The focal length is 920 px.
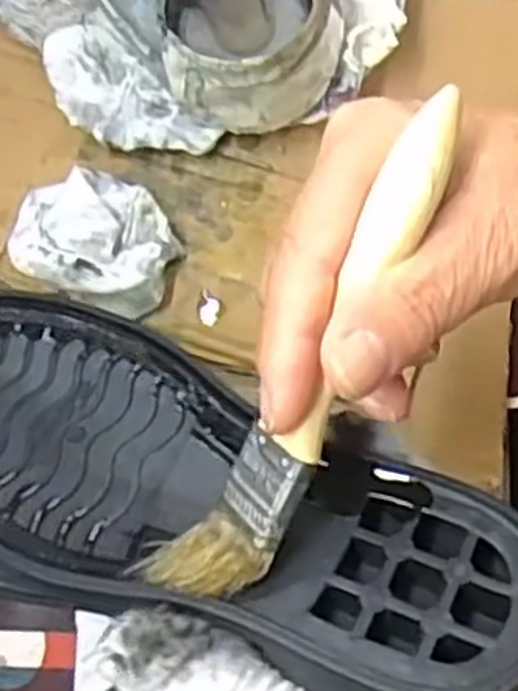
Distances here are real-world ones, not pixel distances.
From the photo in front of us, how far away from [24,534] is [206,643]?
2.68 inches

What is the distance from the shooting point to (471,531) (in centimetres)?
24.7

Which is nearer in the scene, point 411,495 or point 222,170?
point 411,495

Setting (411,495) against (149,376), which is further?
(149,376)

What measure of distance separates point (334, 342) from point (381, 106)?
0.067 meters

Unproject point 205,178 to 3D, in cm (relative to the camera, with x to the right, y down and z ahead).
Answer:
(-2.4, -7.6, 41.8)

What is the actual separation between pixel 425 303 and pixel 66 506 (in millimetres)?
127

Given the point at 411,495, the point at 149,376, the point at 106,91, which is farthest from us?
the point at 106,91

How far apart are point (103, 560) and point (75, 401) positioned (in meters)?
0.057

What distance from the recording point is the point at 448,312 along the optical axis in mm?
216

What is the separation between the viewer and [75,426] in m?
0.298

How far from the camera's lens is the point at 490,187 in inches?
8.87

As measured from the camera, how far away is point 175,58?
14.58 inches

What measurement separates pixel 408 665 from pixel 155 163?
26.7 cm

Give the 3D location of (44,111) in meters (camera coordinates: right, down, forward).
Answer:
(-0.098, -0.110, 0.434)

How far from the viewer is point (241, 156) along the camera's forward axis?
1.375 feet

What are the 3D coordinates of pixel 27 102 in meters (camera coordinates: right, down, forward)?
(-0.106, -0.114, 0.434)

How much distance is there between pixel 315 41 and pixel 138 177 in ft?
0.351

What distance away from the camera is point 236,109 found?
1.271 ft

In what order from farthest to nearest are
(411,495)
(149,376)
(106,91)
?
(106,91) > (149,376) > (411,495)

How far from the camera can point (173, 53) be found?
1.212ft

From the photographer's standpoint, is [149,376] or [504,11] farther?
[504,11]

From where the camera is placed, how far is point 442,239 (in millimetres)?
221
